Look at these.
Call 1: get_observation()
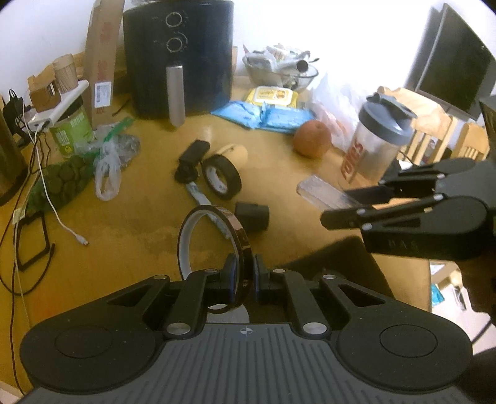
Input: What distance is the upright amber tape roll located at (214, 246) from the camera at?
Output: About 13.1 inches.
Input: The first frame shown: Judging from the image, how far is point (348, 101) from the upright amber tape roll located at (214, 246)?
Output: About 16.6 inches.
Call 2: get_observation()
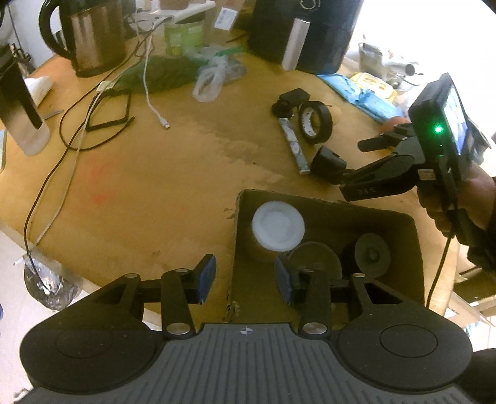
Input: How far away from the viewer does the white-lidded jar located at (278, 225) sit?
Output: About 9.1 inches.
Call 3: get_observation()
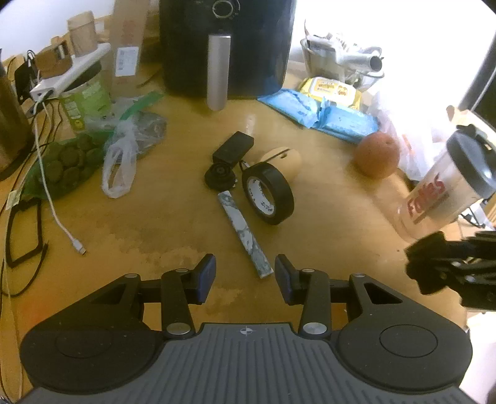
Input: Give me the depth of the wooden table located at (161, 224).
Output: About 11.0 inches.
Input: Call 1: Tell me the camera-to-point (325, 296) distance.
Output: About 3.3 inches.
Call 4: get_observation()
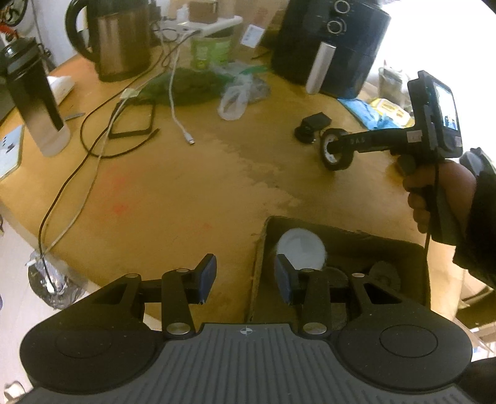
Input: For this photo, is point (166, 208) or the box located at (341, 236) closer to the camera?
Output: The box located at (341, 236).
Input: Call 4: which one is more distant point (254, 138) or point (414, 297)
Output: Point (254, 138).
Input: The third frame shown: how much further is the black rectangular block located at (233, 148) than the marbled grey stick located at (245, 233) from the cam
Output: About 2.7 inches.
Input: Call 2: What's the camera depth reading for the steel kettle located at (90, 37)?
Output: About 13.3 inches.
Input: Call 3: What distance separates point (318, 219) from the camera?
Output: About 12.0 inches.
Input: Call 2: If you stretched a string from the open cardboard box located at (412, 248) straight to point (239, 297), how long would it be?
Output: About 8.8 inches.
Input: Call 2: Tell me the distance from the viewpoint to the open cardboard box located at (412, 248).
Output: About 9.2 inches.
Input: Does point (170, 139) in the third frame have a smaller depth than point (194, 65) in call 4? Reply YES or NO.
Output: YES.
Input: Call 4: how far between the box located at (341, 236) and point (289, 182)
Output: About 5.6 inches.
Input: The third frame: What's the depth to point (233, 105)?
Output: About 16.5 inches.
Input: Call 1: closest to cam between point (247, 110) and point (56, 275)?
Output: Point (56, 275).
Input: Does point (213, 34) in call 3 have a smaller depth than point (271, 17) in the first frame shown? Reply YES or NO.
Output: YES.
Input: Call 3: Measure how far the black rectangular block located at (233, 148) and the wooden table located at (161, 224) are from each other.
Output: About 5.9 inches.
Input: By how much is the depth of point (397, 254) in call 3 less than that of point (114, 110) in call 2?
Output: 3.2 inches.
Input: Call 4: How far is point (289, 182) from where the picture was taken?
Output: About 14.5 inches.
